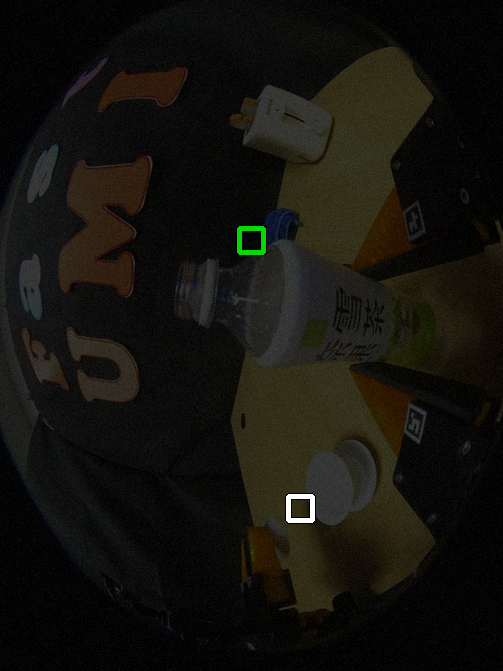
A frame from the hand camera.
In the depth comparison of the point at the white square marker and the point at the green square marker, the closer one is the point at the white square marker.
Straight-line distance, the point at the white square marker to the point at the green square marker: 52.9 centimeters.
